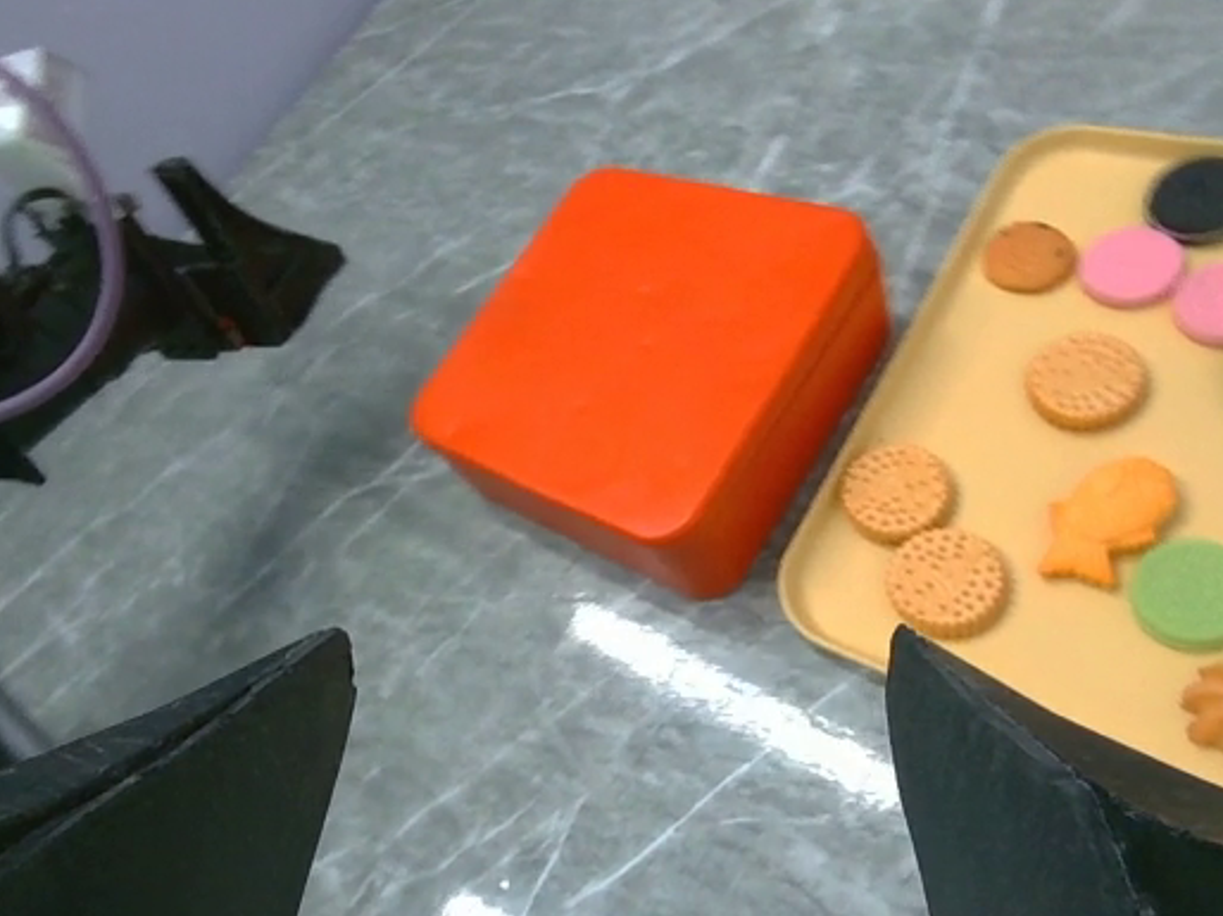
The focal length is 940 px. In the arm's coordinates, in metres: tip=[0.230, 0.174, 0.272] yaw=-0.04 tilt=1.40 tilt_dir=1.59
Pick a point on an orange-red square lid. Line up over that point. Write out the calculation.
Orange-red square lid: at (667, 305)
Spot straight below the gripper: (876, 899)
Error right in the image ≈ -0.056 m
Error up in the image ≈ 0.258 m
Image right, in the arm's axes = (cos(yaw), sin(yaw)) = (cos(-0.04), sin(-0.04)) = (0.999, -0.040)
Image up, in the arm's axes = (-sin(yaw), cos(yaw)) = (0.040, 0.999)
Move = error right × image right + error up × image up = -0.056 × (0.999, -0.040) + 0.258 × (0.040, 0.999) = (-0.046, 0.260) m
Goal = tip + move = (0.230, 0.174) + (-0.046, 0.260) = (0.184, 0.434) m
Length of the move = √((-0.046)² + 0.260²) = 0.264 m
Lined up to begin with (within 0.02 m)? 0.264 ≥ 0.02, so no
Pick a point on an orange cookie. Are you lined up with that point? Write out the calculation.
Orange cookie: at (948, 579)
Spot straight below the gripper: (876, 899)
Error right in the image ≈ 0.046 m
Error up in the image ≈ 0.123 m
Image right, in the arm's axes = (cos(yaw), sin(yaw)) = (cos(-0.04), sin(-0.04)) = (0.999, -0.040)
Image up, in the arm's axes = (-sin(yaw), cos(yaw)) = (0.040, 0.999)
Move = error right × image right + error up × image up = 0.046 × (0.999, -0.040) + 0.123 × (0.040, 0.999) = (0.051, 0.121) m
Goal = tip + move = (0.230, 0.174) + (0.051, 0.121) = (0.281, 0.295) m
Length of the move = √(0.051² + 0.121²) = 0.131 m
Lined up (within 0.02 m)? 0.131 ≥ 0.02, so no
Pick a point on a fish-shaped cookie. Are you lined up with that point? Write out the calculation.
Fish-shaped cookie: at (1117, 510)
Spot straight below the gripper: (876, 899)
Error right in the image ≈ 0.116 m
Error up in the image ≈ 0.140 m
Image right, in the arm's axes = (cos(yaw), sin(yaw)) = (cos(-0.04), sin(-0.04)) = (0.999, -0.040)
Image up, in the arm's axes = (-sin(yaw), cos(yaw)) = (0.040, 0.999)
Move = error right × image right + error up × image up = 0.116 × (0.999, -0.040) + 0.140 × (0.040, 0.999) = (0.121, 0.135) m
Goal = tip + move = (0.230, 0.174) + (0.121, 0.135) = (0.351, 0.309) m
Length of the move = √(0.121² + 0.135²) = 0.181 m
Lined up (within 0.02 m)? 0.181 ≥ 0.02, so no
